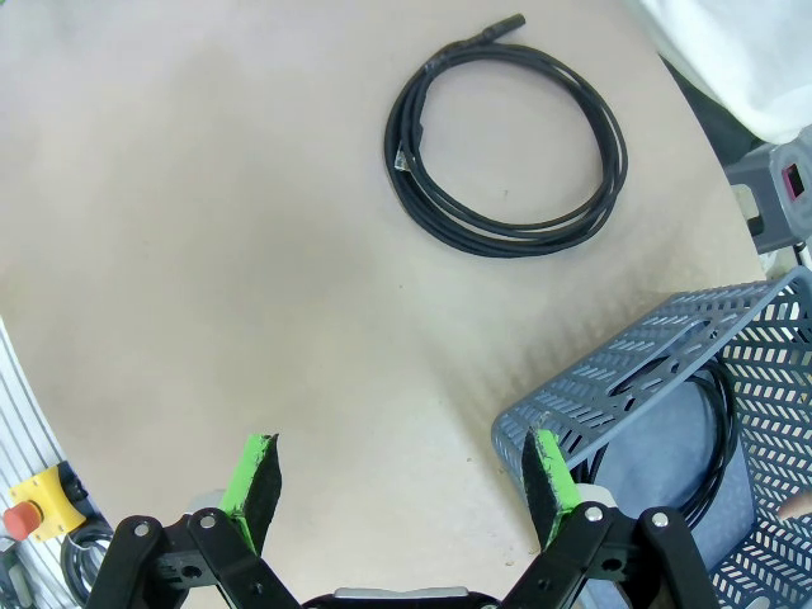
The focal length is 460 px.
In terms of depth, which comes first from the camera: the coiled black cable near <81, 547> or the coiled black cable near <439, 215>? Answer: The coiled black cable near <439, 215>
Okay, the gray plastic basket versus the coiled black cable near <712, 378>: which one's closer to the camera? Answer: The gray plastic basket
